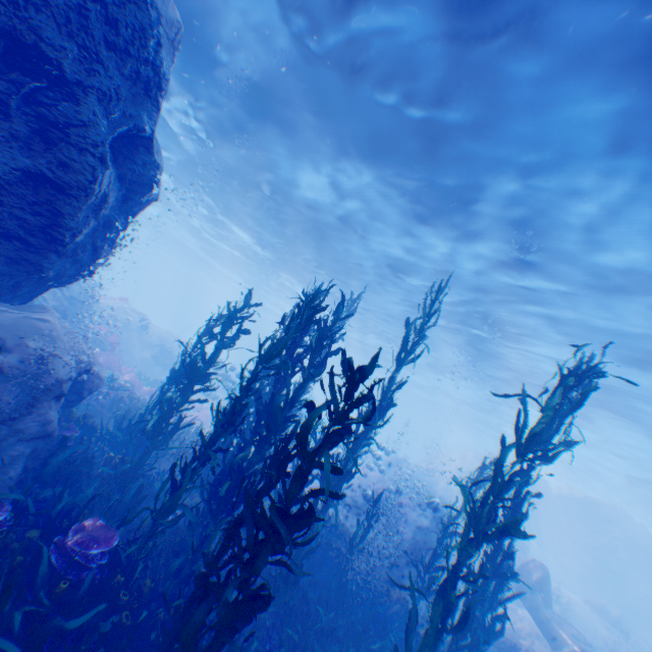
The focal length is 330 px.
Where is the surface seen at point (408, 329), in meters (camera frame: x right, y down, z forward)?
(1.94, 0.08, 7.71)

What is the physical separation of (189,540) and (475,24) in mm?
11263

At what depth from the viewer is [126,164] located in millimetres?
6938

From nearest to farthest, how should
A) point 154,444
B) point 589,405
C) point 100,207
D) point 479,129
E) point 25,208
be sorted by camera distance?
1. point 25,208
2. point 100,207
3. point 154,444
4. point 479,129
5. point 589,405

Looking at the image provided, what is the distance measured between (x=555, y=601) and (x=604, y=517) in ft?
42.0

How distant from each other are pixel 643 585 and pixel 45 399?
1575 inches

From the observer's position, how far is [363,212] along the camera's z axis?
47.7 feet

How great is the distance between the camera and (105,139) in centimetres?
611

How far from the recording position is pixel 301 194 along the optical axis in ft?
52.5

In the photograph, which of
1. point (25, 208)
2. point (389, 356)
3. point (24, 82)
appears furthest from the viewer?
point (389, 356)

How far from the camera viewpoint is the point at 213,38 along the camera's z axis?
34.1 feet

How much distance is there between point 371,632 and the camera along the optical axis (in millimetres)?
7625

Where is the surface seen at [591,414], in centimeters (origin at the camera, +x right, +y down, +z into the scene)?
(1708, 567, 2098)

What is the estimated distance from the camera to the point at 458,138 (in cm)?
892

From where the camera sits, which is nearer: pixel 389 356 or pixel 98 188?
pixel 98 188

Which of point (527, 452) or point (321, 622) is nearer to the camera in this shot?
point (527, 452)

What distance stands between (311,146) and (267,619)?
1407 cm

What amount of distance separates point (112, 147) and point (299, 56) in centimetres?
615

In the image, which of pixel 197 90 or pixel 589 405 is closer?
pixel 197 90

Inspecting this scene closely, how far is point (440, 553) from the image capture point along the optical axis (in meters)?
8.77

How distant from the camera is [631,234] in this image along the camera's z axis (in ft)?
28.7

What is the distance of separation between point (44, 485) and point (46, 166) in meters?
5.94

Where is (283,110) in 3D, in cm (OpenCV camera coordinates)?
(-150, -765, 1157)
